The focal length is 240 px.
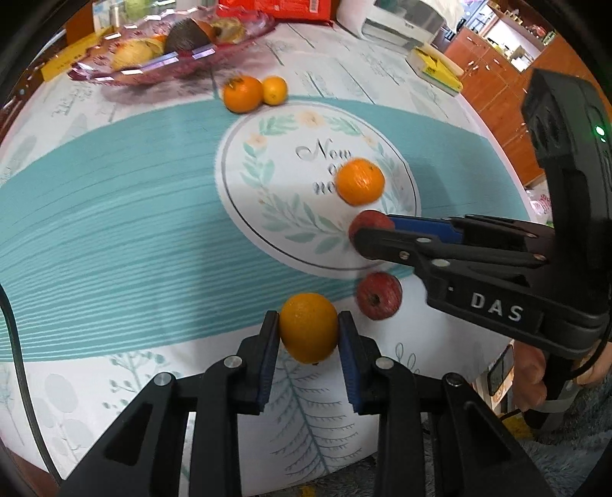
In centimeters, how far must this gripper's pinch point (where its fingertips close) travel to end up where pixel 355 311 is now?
5.4

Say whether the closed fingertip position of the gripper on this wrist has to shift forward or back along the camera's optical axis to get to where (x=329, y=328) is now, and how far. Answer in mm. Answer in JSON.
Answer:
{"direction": "back", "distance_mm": 24}

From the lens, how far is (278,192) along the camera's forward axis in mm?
181

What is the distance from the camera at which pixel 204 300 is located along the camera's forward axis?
0.143 metres

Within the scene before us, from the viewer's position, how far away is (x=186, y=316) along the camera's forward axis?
0.448ft

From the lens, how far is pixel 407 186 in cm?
22.7

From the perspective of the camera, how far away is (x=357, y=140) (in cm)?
22.8

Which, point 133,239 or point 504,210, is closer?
point 133,239

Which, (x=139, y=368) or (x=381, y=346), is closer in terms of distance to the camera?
(x=139, y=368)

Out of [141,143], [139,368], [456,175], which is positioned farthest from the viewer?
[456,175]

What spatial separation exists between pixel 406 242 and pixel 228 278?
112mm

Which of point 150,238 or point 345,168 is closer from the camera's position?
point 150,238

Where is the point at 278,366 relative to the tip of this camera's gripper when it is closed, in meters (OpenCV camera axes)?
(-0.017, 0.036, 0.012)

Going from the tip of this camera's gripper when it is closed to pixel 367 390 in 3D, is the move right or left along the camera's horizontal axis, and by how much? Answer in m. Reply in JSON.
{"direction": "right", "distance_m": 0.021}

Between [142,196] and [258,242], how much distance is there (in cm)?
10.4

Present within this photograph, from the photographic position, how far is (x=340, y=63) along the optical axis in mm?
293

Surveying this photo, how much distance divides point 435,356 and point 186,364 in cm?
20.0

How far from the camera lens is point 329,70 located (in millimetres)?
273

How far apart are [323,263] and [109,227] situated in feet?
0.564

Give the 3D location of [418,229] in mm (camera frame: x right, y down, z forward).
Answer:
(78, -20, 146)

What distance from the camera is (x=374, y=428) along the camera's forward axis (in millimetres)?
144

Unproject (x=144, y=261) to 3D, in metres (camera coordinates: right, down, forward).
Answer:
(-0.112, 0.001, 0.138)

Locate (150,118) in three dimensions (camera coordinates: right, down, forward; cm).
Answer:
(-15.8, -14.5, 17.1)

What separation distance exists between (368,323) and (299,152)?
0.158 metres

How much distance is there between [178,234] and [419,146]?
30.1 cm

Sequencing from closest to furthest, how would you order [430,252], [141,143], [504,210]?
[430,252] < [141,143] < [504,210]

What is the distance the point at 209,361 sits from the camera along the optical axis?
13.2 cm
